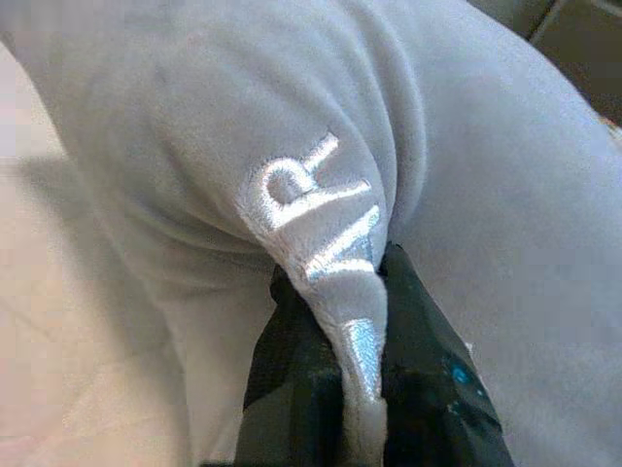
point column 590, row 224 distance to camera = 103 mm.
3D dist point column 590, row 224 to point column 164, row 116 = 105 mm.
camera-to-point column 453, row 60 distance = 119 mm.
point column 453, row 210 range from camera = 103 mm.
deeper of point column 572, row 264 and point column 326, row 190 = Point column 572, row 264.
